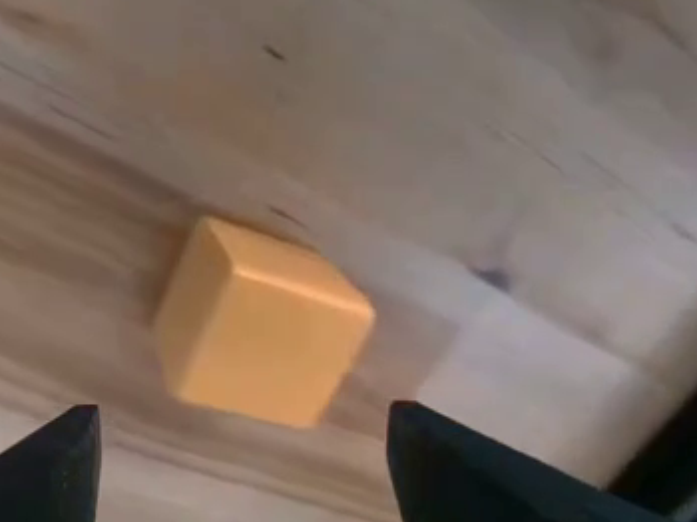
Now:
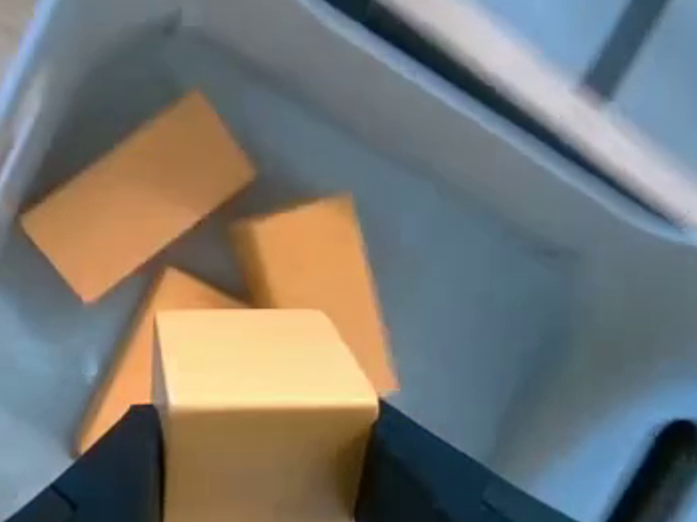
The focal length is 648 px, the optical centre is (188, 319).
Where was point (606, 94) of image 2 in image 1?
out of view
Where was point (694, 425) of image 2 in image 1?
out of view
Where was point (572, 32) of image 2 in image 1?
out of view
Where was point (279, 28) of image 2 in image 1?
out of view
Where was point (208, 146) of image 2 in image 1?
out of view
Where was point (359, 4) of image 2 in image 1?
out of view
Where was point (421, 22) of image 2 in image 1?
out of view
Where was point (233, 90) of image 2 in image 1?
out of view
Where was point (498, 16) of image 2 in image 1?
out of view
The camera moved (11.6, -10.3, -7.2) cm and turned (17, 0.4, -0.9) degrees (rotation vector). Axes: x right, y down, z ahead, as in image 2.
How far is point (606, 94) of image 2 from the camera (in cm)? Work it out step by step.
Same point in image 1: out of view, so can't triangulate
Depth ≈ 22.4 cm
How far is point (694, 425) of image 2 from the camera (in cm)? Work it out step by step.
Same point in image 1: out of view, so can't triangulate
Depth ≈ 17.8 cm
